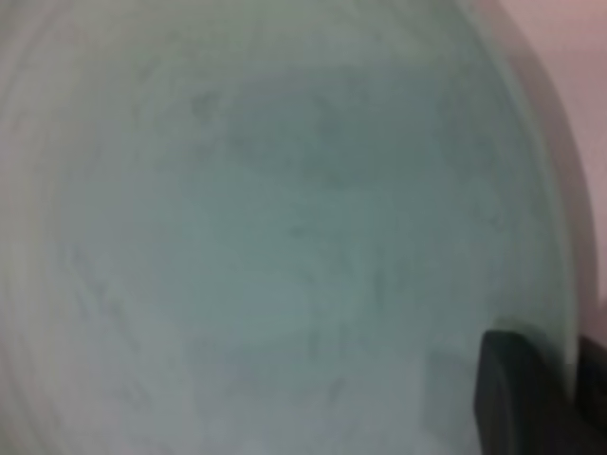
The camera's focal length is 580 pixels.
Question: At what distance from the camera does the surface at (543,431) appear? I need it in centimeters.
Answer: 8.8 centimeters

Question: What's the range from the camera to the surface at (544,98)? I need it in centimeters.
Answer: 11.9 centimeters

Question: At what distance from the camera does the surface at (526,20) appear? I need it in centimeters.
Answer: 11.9 centimeters

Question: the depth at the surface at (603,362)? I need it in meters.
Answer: 0.109 meters

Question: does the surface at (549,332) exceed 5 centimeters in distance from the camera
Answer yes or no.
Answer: yes

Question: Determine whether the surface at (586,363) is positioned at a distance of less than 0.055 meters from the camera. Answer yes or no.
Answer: no

